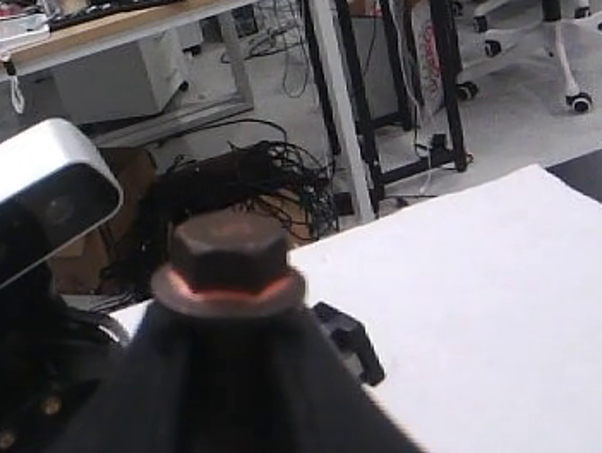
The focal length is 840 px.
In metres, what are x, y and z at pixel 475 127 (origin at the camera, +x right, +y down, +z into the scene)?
(0.503, -0.286, 2.458)

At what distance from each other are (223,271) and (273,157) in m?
2.068

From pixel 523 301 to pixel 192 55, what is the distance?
2.976 metres

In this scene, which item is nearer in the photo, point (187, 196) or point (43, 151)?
point (43, 151)

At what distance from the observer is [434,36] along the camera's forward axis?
2312mm

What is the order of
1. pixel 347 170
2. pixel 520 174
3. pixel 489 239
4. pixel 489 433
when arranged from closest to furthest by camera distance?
pixel 489 433 < pixel 489 239 < pixel 520 174 < pixel 347 170

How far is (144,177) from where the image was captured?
7.259 ft

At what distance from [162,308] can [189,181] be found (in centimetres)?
202.8

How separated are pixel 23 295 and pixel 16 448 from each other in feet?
0.124

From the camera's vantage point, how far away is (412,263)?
0.740m

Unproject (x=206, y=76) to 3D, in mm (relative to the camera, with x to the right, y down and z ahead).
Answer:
(-370, -590, 3253)

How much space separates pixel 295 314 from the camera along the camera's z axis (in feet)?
0.358

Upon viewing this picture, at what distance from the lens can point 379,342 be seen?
664 mm

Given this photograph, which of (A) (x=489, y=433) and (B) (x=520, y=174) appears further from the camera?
(B) (x=520, y=174)

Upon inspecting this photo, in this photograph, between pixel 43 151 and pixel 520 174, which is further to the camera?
pixel 520 174

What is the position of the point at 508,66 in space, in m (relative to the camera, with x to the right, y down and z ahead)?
(0.674, -0.524, 2.764)

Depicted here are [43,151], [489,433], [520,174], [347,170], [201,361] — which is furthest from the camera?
[347,170]

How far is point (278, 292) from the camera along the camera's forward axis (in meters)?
0.109

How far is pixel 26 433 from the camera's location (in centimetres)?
20.3

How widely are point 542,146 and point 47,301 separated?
7.187ft

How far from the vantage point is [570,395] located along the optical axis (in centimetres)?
58.2

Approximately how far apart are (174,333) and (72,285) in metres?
2.015

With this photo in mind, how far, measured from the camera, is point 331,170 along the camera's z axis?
7.695 feet
